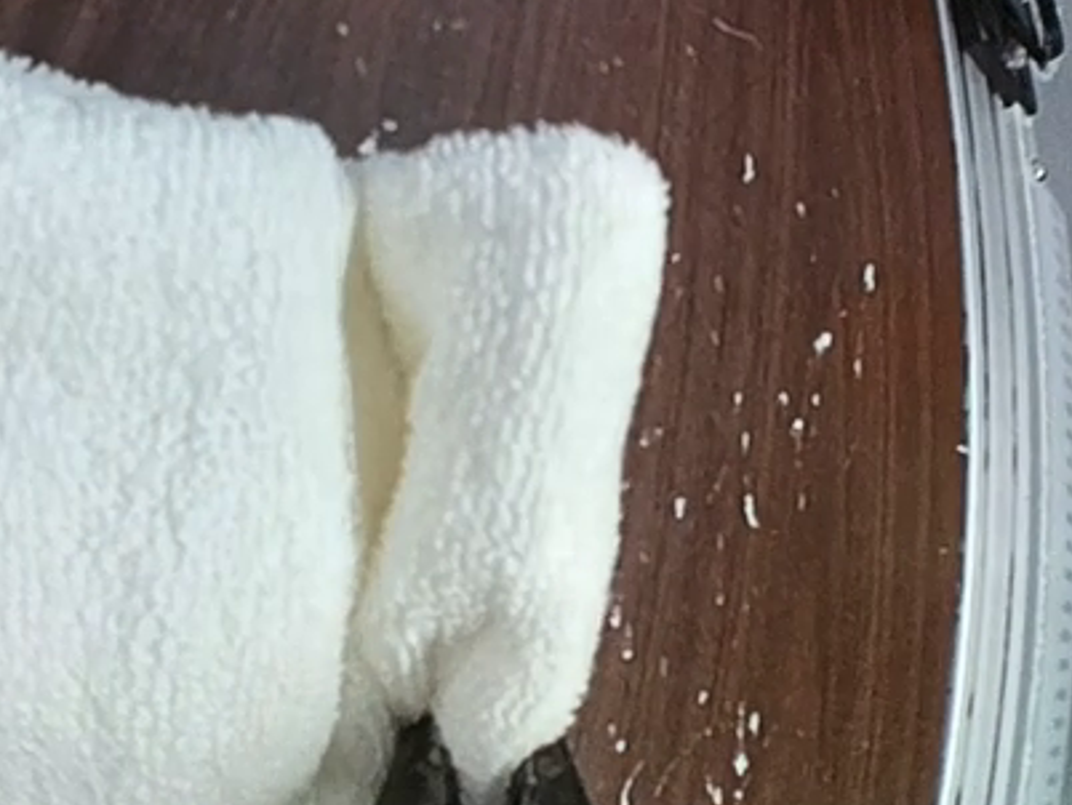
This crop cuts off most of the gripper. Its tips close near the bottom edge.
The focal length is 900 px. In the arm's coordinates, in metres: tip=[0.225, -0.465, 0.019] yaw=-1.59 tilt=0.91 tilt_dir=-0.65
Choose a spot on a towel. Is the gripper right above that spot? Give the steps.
Towel: at (84, 454)
Where the gripper would land: (411, 744)
Offset right in the image ≈ -0.047 m
Offset up in the image ≈ 0.033 m
Image right, in the arm's axes = (cos(yaw), sin(yaw)) = (cos(-1.59), sin(-1.59)) = (-0.019, -1.000)
Image up, in the arm's axes = (-sin(yaw), cos(yaw)) = (1.000, -0.019)
Move = offset right · image right + offset up · image up = -0.047 · (-0.019, -1.000) + 0.033 · (1.000, -0.019) = (0.034, 0.046) m
Goal = tip + move = (0.225, -0.465) + (0.034, 0.046) = (0.259, -0.419) m
Distance to move = √(0.034² + 0.046²) = 0.057 m
Lined up (within 0.02 m)? 0.057 ≥ 0.02, so no
